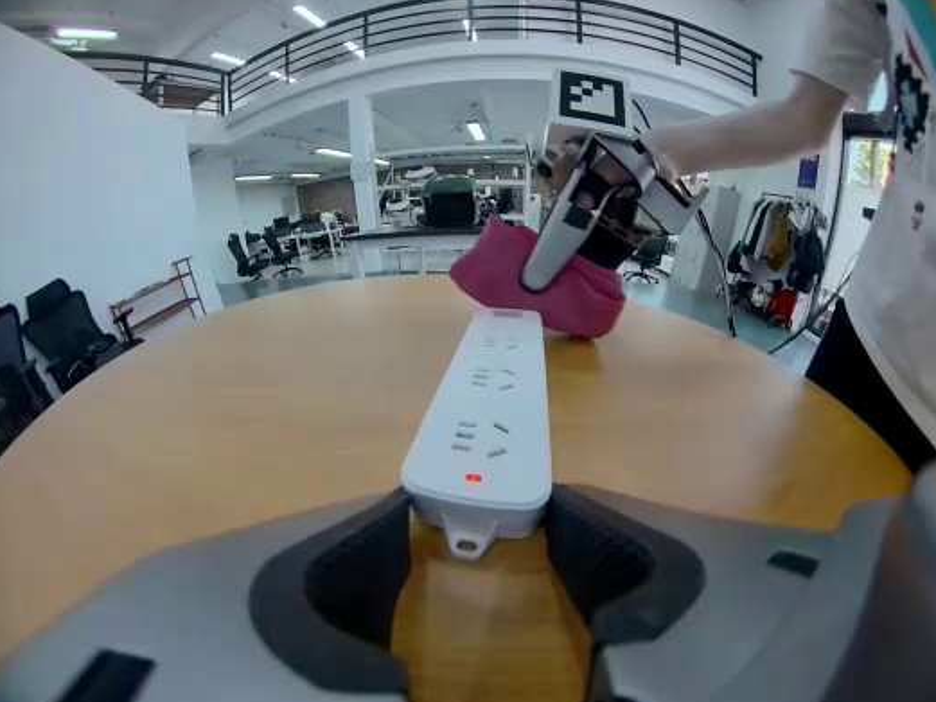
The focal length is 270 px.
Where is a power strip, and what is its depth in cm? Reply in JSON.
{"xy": [476, 465], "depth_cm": 9.7}
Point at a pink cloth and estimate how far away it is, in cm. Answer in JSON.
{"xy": [581, 302], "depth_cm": 21.5}
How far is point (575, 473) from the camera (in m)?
0.126
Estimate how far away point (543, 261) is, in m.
0.205
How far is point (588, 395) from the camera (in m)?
0.182
